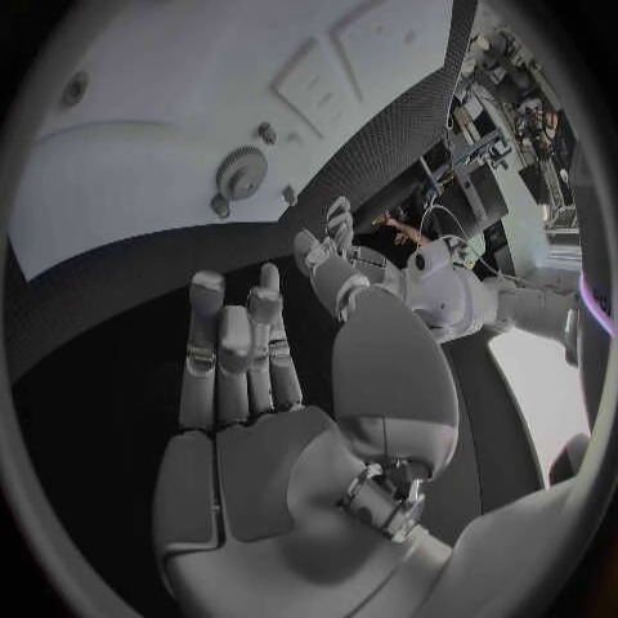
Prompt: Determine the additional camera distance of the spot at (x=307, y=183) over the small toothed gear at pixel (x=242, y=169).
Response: 5.2 in.

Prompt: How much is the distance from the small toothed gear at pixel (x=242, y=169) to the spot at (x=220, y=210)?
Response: 1.9 in.

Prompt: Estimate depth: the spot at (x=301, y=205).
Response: 14.0 in.

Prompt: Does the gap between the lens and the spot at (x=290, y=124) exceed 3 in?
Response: Yes.

